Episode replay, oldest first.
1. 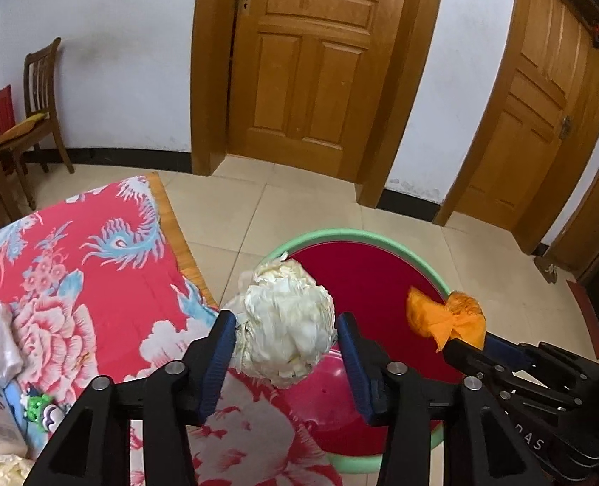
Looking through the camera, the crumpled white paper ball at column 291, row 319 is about 9.8 cm away.
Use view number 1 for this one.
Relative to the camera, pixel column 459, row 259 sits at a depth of 116.2 cm.
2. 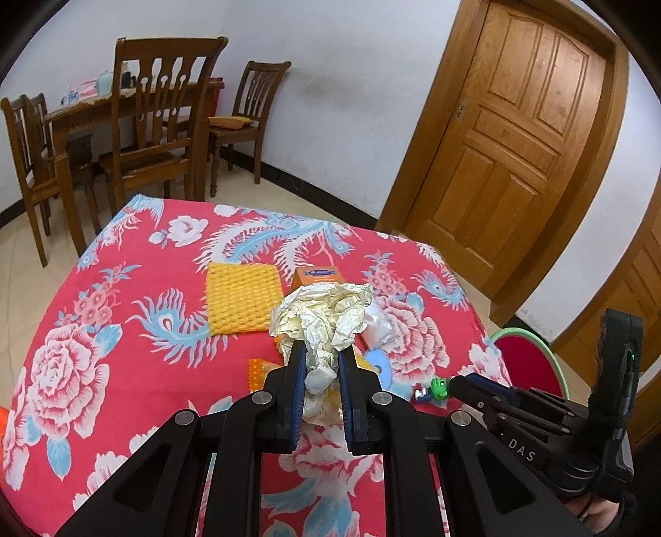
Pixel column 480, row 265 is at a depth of 139.5 cm.
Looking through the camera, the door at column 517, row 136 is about 93.1 cm away.
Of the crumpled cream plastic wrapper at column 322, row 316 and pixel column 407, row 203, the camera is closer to the crumpled cream plastic wrapper at column 322, row 316.
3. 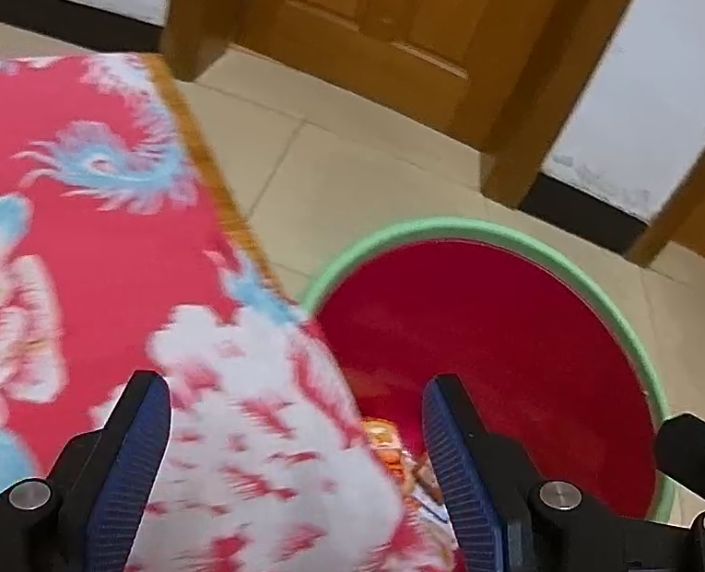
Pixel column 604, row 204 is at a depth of 135.0 cm.
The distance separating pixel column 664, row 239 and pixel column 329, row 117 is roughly 96.2 cm.
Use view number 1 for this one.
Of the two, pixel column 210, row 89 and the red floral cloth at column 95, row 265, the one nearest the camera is the red floral cloth at column 95, row 265.
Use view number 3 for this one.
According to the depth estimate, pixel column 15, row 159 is 25.7 cm from the camera.
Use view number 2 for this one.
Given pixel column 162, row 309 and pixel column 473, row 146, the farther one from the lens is pixel column 473, row 146.
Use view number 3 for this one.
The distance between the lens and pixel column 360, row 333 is 39.7 cm.
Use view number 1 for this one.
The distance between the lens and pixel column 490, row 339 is 15.0 cm.
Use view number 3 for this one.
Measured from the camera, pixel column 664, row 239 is 137.6 cm away.
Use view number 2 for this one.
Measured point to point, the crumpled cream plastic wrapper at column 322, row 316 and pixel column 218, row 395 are 12.0 cm apart.
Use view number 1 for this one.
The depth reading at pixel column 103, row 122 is 107.9 cm.
